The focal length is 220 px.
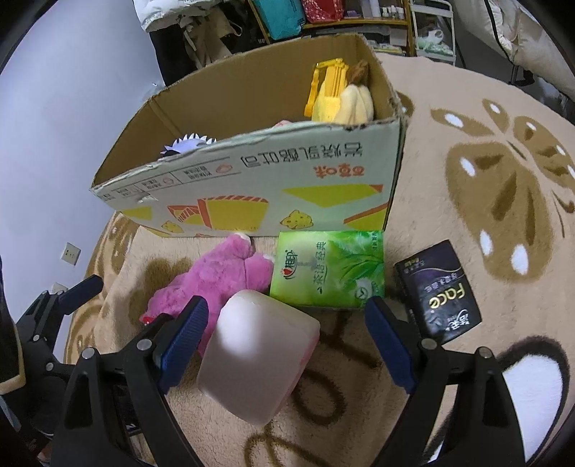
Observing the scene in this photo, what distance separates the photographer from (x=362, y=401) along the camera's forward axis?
11.3 centimetres

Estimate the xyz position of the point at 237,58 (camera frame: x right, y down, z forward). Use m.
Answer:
(-0.047, -0.173, 0.157)

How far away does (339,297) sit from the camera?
127 millimetres

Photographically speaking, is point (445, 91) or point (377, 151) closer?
point (377, 151)

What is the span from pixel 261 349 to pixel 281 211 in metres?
0.087

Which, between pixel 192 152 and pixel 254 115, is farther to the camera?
pixel 254 115

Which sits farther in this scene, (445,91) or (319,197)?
(445,91)

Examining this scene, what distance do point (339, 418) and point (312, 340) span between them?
76mm

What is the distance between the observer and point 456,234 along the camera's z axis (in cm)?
14.0

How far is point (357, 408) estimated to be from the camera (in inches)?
4.38

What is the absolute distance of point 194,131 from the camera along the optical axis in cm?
25.0

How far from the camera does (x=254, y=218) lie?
0.160 m

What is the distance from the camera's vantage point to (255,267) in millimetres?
154

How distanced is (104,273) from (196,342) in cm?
30.3

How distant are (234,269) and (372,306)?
0.092 metres

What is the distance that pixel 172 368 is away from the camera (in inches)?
2.60

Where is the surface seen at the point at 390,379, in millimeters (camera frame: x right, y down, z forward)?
(70, 95, 115)
